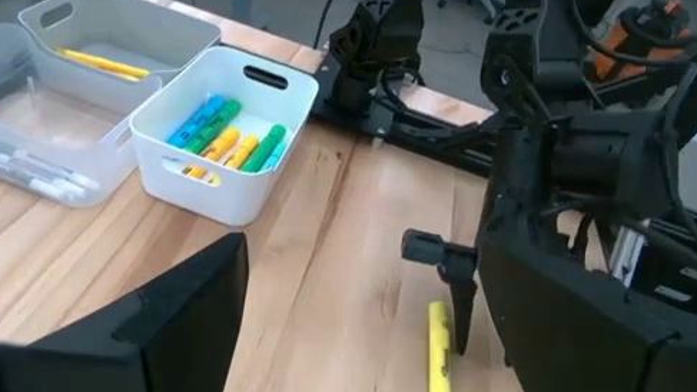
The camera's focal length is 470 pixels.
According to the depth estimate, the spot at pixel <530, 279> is 8.6 cm from the camera.
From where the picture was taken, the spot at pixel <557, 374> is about 8.0 cm away.
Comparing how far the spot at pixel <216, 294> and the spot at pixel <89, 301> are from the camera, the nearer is the spot at pixel <216, 294>.
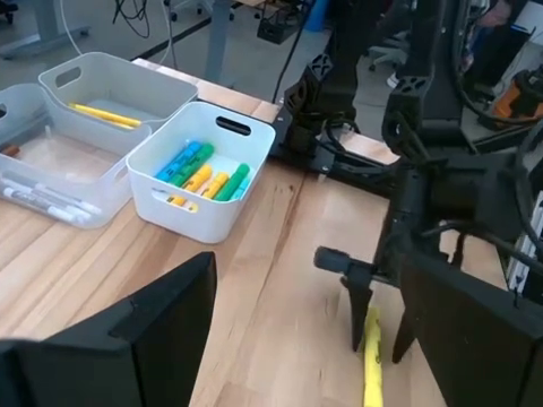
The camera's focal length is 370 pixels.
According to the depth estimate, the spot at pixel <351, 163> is 63.4 cm from the camera.
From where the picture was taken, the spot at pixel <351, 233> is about 53.0 cm away.
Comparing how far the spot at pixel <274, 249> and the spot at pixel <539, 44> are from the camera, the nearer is the spot at pixel <274, 249>.
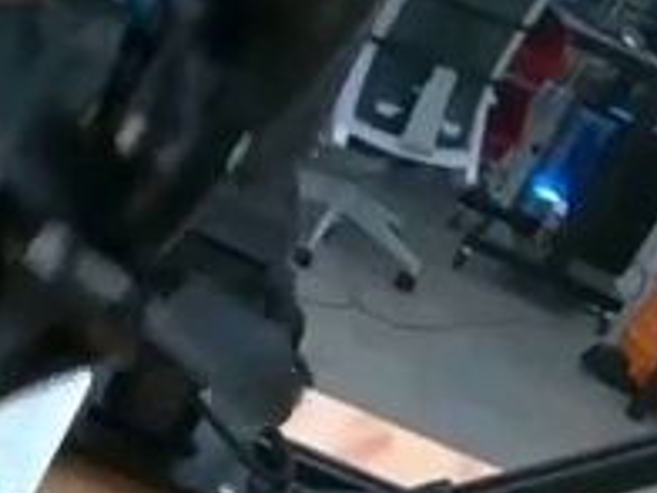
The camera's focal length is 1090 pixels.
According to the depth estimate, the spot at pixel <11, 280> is 31.6 cm from the camera.
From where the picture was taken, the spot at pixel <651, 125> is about 397.0 cm away.
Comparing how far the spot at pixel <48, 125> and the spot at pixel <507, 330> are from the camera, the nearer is the spot at pixel <48, 125>.
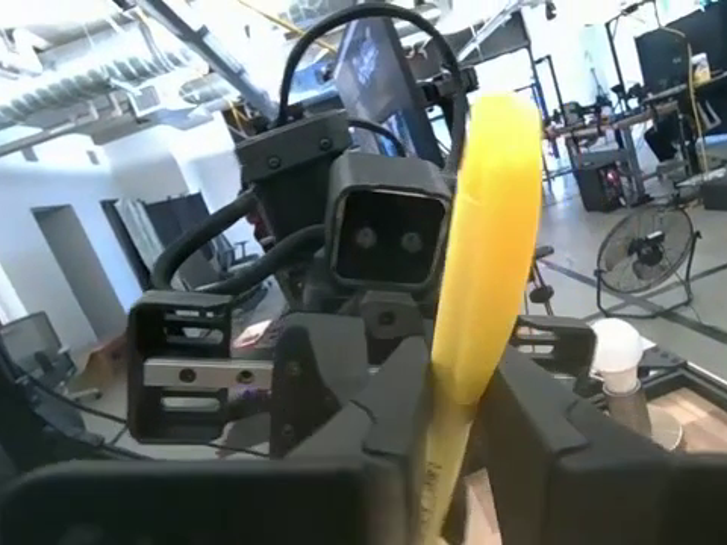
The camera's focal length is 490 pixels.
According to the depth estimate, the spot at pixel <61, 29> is 402.0 cm from the camera.
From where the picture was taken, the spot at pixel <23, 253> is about 503.9 cm away.
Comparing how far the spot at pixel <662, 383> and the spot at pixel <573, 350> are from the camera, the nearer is the spot at pixel <573, 350>.
